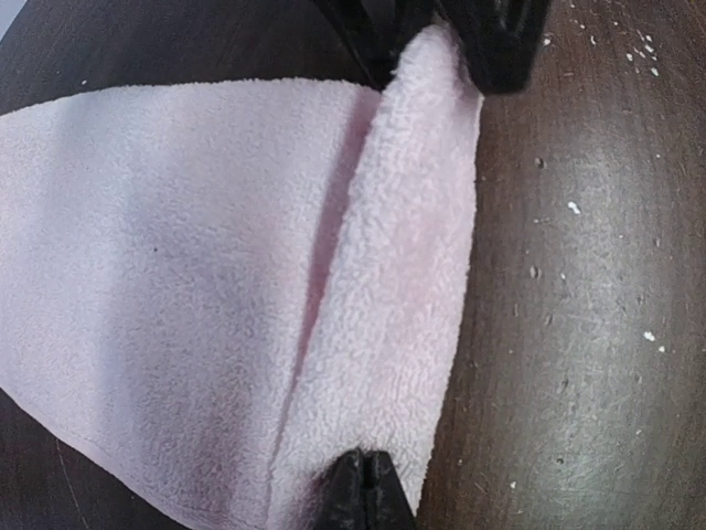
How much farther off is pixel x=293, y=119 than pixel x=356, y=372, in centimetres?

About 2.6 cm

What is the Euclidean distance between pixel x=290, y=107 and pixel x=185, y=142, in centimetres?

About 4.0 cm

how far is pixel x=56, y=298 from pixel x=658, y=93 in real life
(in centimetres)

About 26.1 cm

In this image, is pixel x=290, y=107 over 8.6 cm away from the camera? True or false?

True

